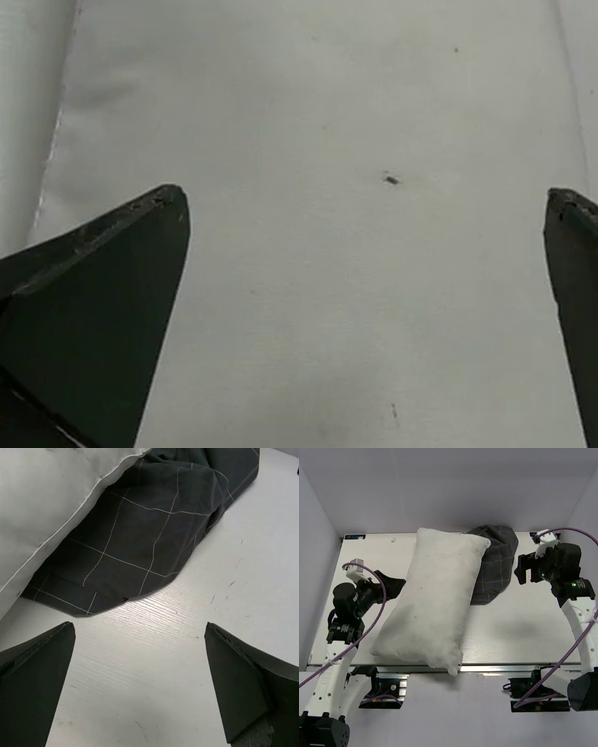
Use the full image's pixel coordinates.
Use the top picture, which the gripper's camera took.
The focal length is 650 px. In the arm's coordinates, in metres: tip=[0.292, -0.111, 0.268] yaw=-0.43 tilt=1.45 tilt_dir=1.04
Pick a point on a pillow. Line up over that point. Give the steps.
Pillow: pixel (317, 58)
Spot straight below the gripper: (188, 291)
Gap right in the image ≈ 0.029 m
Gap up in the image ≈ 0.097 m
Image right, in the arm's axes = (cos(yaw), sin(yaw)) = (cos(-0.43), sin(-0.43)) = (0.909, -0.417)
Image up, in the arm's axes = (-sin(yaw), cos(yaw)) = (0.417, 0.909)
Move = gap right × image right + gap up × image up = 0.029 × (0.909, -0.417) + 0.097 × (0.417, 0.909) = (0.067, 0.076) m
New position = tip + move = (0.292, -0.111) + (0.067, 0.076) = (0.359, -0.035) m
Length of the move = √(0.067² + 0.076²) = 0.101 m
Lined up before the move (within 0.02 m)? 0.101 ≥ 0.02, so no
